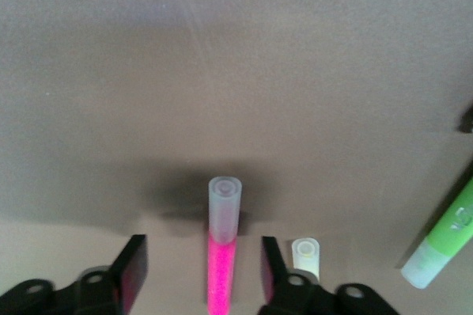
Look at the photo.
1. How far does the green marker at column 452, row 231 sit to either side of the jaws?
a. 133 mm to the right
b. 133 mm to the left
a. 133 mm to the right
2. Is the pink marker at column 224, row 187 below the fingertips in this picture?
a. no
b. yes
a. no
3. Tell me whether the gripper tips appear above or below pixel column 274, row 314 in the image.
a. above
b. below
a. above
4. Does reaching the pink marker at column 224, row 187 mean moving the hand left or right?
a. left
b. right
b. right
